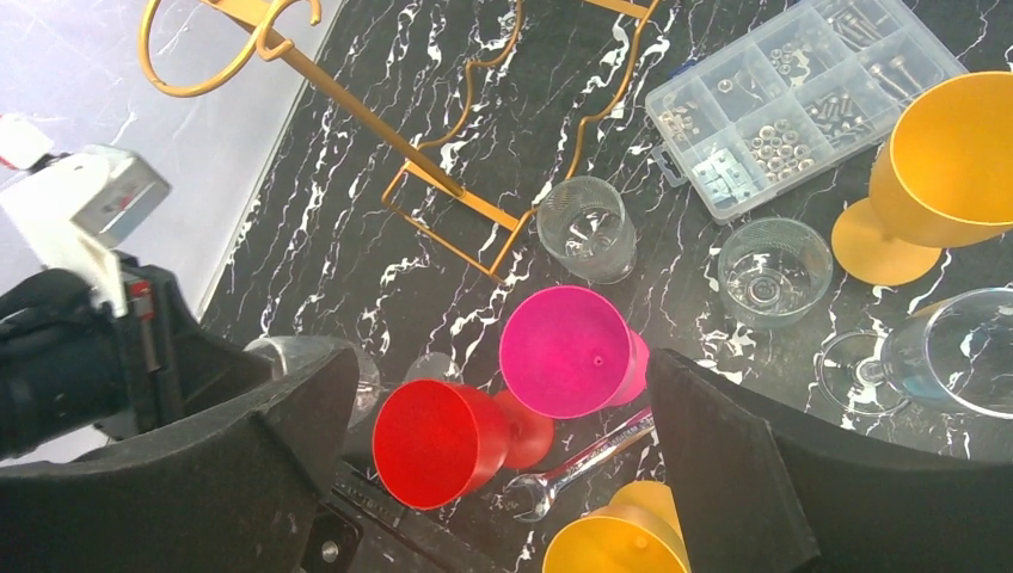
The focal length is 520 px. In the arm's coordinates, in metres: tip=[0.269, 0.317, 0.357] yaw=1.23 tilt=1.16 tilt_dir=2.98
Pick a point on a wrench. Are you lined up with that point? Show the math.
Wrench: at (546, 484)
Spot straight below the gripper: (616, 390)
Error right in the image ~ -0.099 m
Error up in the image ~ -0.072 m
Image right, in the arm's axes = (cos(yaw), sin(yaw)) = (cos(1.23), sin(1.23)) = (0.334, 0.942)
Image up, in the arm's axes = (-sin(yaw), cos(yaw)) = (-0.942, 0.334)
Move = error right * image right + error up * image up = -0.099 * (0.334, 0.942) + (-0.072) * (-0.942, 0.334) = (0.035, -0.117) m
New position = tip + move = (0.269, 0.317) + (0.035, -0.117) = (0.304, 0.200) m
Length of the move = sqrt(0.035**2 + (-0.117)**2) = 0.122 m
Lined up (within 0.02 m)? 0.122 >= 0.02, so no
